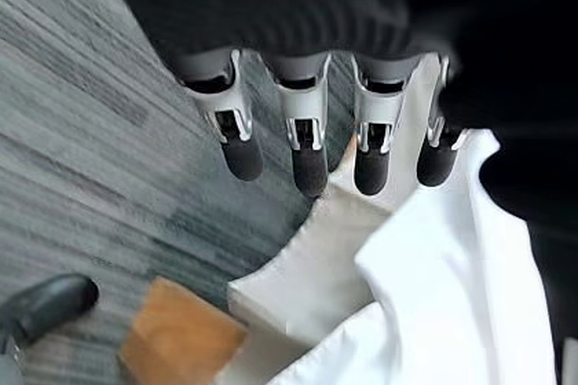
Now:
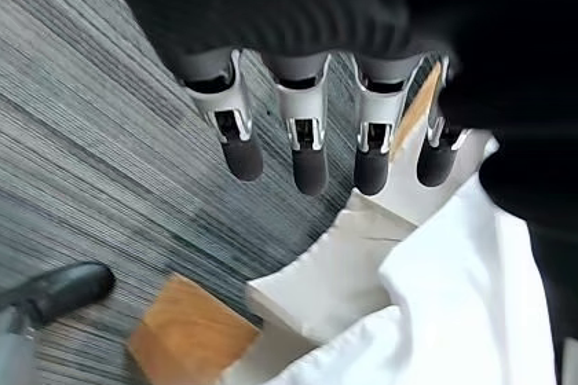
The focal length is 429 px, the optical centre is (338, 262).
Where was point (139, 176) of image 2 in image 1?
[110, 181]
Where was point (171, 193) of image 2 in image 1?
[144, 195]
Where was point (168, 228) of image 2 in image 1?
[146, 232]
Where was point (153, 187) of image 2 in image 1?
[125, 191]
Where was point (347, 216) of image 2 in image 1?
[323, 206]
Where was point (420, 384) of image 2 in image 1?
[407, 382]
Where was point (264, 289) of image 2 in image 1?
[245, 290]
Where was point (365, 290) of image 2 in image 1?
[347, 282]
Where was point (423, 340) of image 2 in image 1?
[407, 336]
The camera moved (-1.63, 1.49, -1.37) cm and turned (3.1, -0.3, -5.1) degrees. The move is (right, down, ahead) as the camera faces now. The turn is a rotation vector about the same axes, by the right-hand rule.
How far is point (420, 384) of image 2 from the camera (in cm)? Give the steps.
In image 1: (407, 382)
Lens distortion: small
With the camera's turn undone = (407, 382) rotated by (-3.1, 0.3, 5.1) degrees = (398, 413)
Disparity in y = 413 - 384 = 29 px
Pixels from centre = 413 - 262 = 151 px
Depth = (focal length · move down - pixels from centre · move ahead) / disparity = (429 · 1.49 - 151 · (-1.37)) / 29 = (639.21 - (-206.87)) / 29 = 846.08 / 29 = 29.2 cm
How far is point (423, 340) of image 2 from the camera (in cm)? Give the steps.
In image 1: (407, 336)
Lens distortion: small
With the camera's turn undone = (407, 336) rotated by (-3.1, 0.3, 5.1) degrees = (402, 366)
Disparity in y = 366 - 340 = 26 px
Pixels from centre = 366 - 262 = 104 px
Depth = (focal length · move down - pixels from centre · move ahead) / disparity = (429 · 1.49 - 104 · (-1.37)) / 26 = (639.21 - (-142.48)) / 26 = 781.69 / 26 = 30.1 cm
